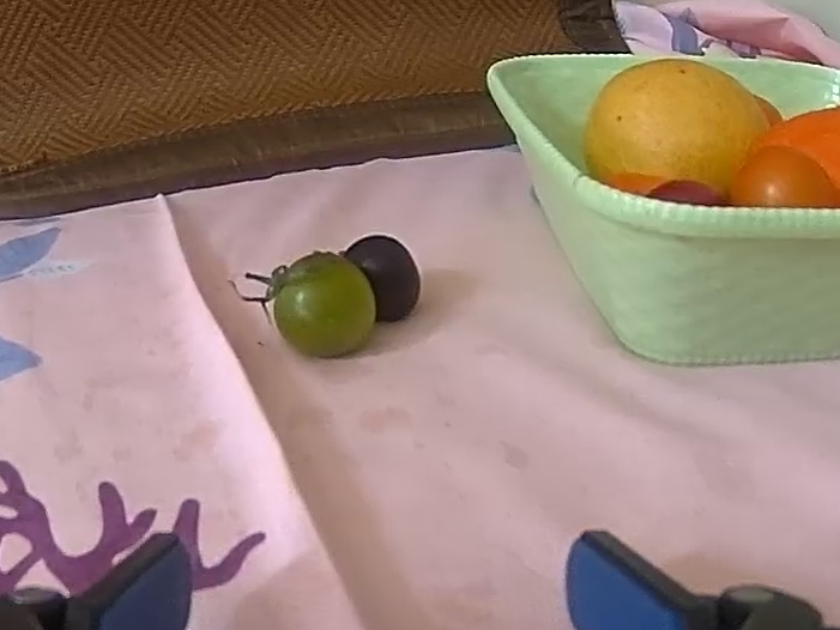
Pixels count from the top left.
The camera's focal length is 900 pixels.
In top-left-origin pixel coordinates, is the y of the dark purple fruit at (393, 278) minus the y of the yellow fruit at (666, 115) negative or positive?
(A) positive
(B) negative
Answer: A
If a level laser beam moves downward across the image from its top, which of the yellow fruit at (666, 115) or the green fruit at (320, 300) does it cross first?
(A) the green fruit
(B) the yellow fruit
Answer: B
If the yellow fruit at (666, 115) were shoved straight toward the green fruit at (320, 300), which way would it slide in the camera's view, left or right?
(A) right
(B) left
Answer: B
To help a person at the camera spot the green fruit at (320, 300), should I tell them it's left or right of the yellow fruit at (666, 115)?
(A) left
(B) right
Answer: A
